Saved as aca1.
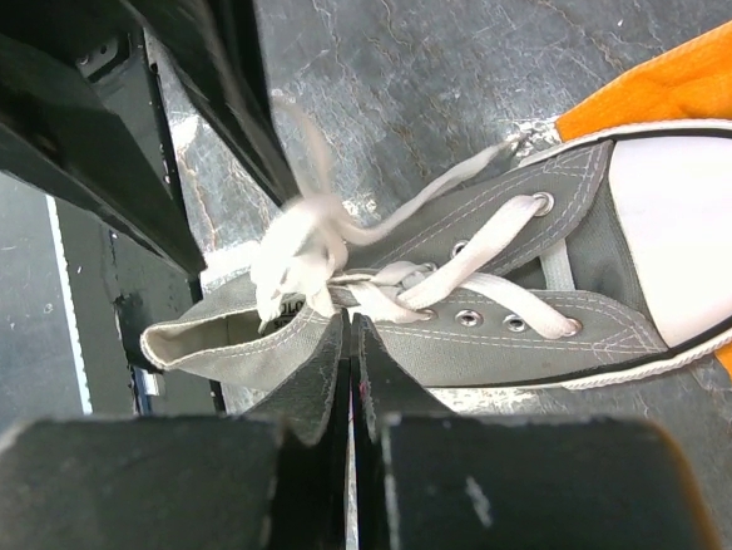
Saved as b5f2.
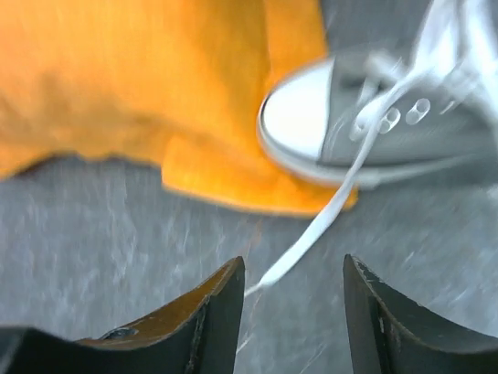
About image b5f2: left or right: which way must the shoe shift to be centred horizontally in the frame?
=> Left.
